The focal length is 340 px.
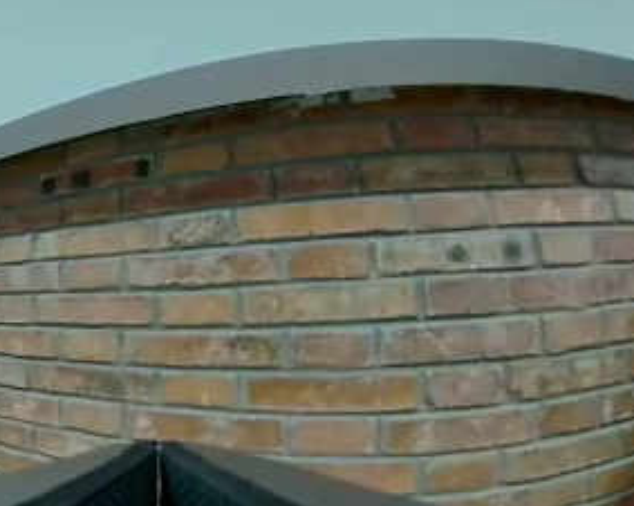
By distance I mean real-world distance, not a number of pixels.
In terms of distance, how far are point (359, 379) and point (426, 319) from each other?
11.4 centimetres

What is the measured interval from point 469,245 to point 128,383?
50.6 centimetres

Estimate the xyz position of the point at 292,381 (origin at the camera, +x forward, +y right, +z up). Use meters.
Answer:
(0.433, -0.025, -0.165)

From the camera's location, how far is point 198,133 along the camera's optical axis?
47.8cm

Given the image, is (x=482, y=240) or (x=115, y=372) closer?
(x=115, y=372)

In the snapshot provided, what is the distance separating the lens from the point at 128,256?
0.44m

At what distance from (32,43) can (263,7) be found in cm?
35.0

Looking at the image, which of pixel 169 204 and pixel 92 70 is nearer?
pixel 92 70

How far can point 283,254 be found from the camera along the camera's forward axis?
45.9cm

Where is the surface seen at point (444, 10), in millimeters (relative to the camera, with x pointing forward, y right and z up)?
(378, 171, 276)

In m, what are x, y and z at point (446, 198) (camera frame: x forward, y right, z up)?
(0.486, 0.177, 0.072)

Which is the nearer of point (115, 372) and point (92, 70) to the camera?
point (92, 70)

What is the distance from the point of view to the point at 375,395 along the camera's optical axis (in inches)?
17.27

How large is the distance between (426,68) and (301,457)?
0.52 meters

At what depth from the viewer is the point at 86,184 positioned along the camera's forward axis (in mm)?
452

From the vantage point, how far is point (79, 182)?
452 millimetres

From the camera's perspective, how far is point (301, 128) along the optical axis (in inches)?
19.22

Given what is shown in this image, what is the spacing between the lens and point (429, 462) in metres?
0.43

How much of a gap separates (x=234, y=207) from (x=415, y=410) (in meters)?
0.36

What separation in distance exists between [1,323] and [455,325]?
713mm

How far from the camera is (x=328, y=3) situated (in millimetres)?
368
